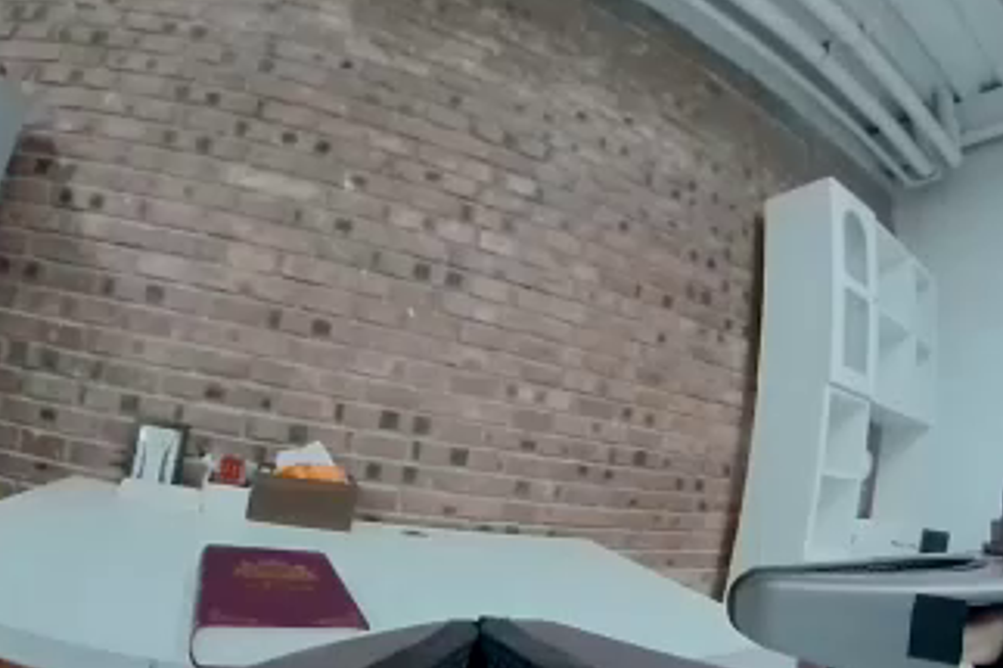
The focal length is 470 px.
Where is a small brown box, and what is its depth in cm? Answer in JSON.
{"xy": [305, 504], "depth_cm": 84.7}
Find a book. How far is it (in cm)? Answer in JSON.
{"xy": [265, 604], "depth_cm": 41.5}
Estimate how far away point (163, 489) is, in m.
0.785
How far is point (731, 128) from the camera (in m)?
1.500
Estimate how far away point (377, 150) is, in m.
1.042
